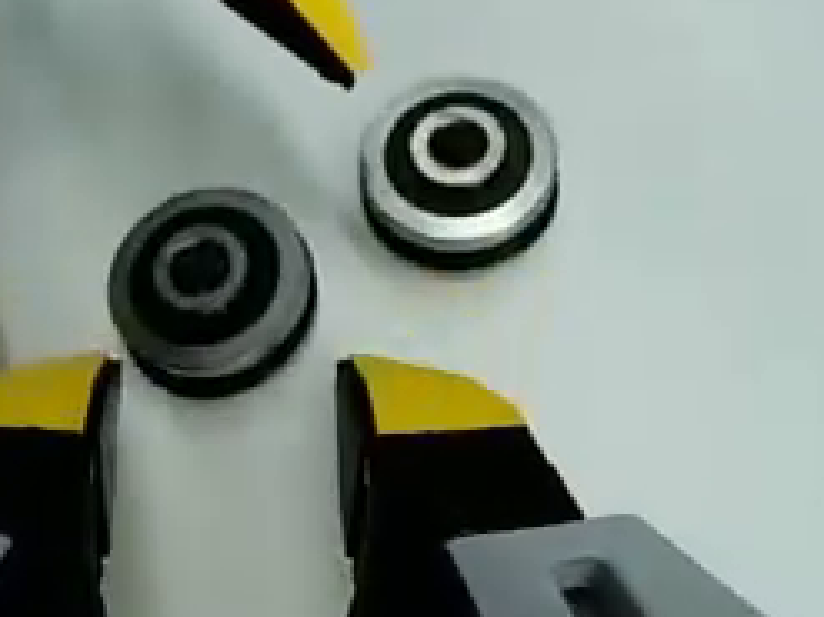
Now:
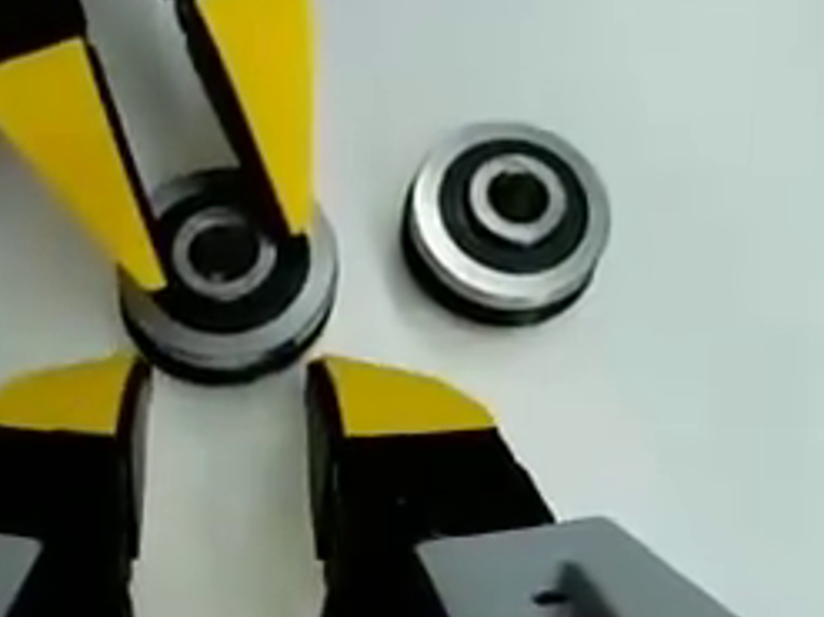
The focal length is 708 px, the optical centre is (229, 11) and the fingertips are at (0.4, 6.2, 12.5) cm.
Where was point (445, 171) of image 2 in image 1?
[387, 135]
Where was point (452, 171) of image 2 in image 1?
[393, 133]
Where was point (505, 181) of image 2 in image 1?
[444, 133]
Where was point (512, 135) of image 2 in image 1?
[448, 88]
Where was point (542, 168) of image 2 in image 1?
[479, 113]
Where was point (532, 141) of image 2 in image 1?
[467, 91]
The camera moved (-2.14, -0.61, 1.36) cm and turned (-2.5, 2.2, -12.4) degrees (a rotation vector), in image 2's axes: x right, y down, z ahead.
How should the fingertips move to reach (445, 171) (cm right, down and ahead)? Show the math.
Match in image 1: (387, 135)
Lens distortion: small
Corrected for the turn = (387, 135) rotated by (2.5, -2.2, 12.4) degrees = (331, 130)
Parallax in x = 331 - 445 = -114 px
Pixels from centre = 331 - 229 = 102 px
Depth = (focal length * move right - pixels from centre * move ahead) / parallax = (708 * (-2.14) - 102 * 1.36) / (-114) = (-1515.12 - 138.72) / (-114) = -1653.84 / (-114) = 14.5 cm
Right of the camera ≈ 4.7 cm
Down from the camera ≈ 3.5 cm
Offset = (right, down, depth) - fingertips = (4.7, 3.5, 14.5) - (0.4, 6.2, 12.5) = (4.3, -2.7, 2.0) cm
Would closing now pinch that exact spot? no
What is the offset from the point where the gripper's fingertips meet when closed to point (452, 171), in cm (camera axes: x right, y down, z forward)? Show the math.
Match in image 1: (393, 133)
Lens distortion: small
Corrected for the turn = (393, 133) rotated by (2.5, -2.2, 12.4) degrees = (338, 130)
Parallax in x = 338 - 452 = -114 px
Pixels from centre = 338 - 229 = 109 px
Depth = (focal length * move right - pixels from centre * move ahead) / parallax = (708 * (-2.14) - 109 * 1.36) / (-114) = (-1515.12 - 148.24) / (-114) = -1663.36 / (-114) = 14.6 cm
Right of the camera ≈ 4.8 cm
Down from the camera ≈ 3.5 cm
Offset = (right, down, depth) - fingertips = (4.8, 3.5, 14.6) - (0.4, 6.2, 12.5) = (4.4, -2.7, 2.1) cm
Would closing now pinch that exact spot? no
